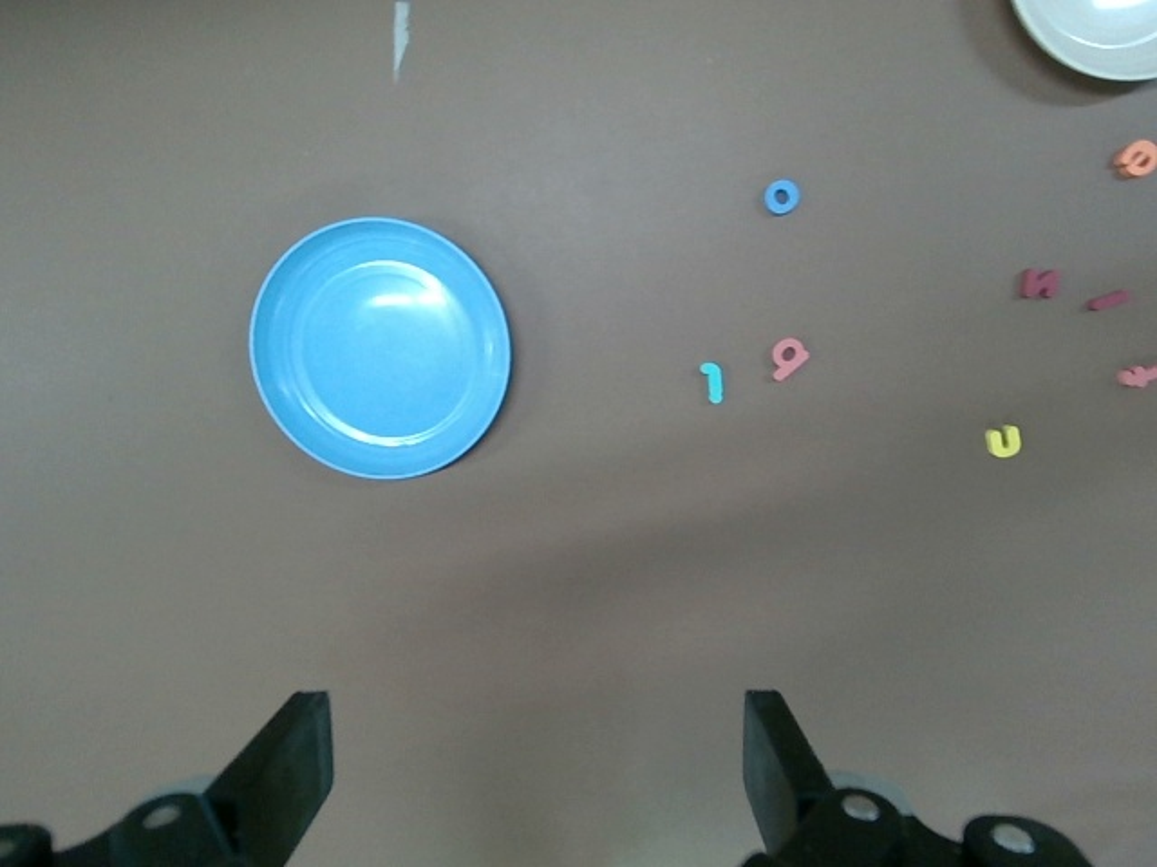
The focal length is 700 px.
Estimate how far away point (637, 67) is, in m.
0.52
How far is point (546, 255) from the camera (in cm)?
54.1
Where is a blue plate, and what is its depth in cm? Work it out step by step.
Pixel: (380, 335)
Edge pixels: (250, 348), (508, 348)
Size in pixels = 508 - 250 = 258 px
Actual size ≈ 19.6 cm
Depth = focal length · actual size / size in pixels = 700 · 19.6 / 258 = 53.2 cm
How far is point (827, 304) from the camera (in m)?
0.55
